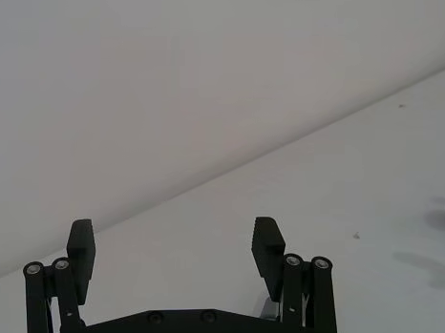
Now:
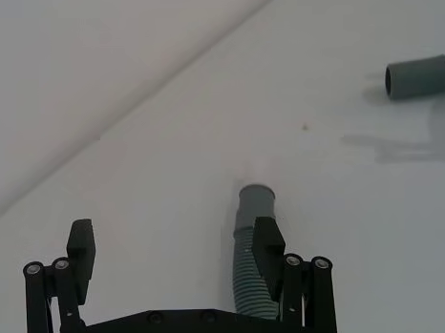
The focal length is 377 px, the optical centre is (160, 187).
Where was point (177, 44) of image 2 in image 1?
[247, 140]
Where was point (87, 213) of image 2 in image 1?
[125, 269]
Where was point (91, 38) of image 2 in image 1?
[169, 120]
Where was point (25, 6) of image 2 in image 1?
[119, 85]
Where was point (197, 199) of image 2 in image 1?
[231, 280]
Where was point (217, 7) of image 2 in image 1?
[292, 115]
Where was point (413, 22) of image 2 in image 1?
out of view
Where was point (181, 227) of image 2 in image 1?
[209, 303]
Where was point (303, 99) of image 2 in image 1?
[360, 209]
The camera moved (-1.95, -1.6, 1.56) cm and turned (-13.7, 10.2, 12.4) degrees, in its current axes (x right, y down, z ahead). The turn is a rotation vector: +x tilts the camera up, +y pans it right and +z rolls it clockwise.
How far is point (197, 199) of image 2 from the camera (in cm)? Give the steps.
Same point in image 1: (231, 280)
Lens distortion: small
Corrected for the turn = (231, 280) rotated by (13.7, -10.2, -12.4) degrees = (170, 178)
Shift in x = 170 - 197 = -27 px
Pixels from centre = 170 - 160 = 10 px
Depth = (focal length * move right - pixels from centre * move ahead) / shift = (377 * (-1.95) - 10 * 1.56) / (-27) = (-735.15 - 15.6) / (-27) = -750.75 / (-27) = 27.8 cm
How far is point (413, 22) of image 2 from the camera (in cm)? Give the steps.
Same point in image 1: out of view, so can't triangulate
Estimated depth ≈ 39.7 cm
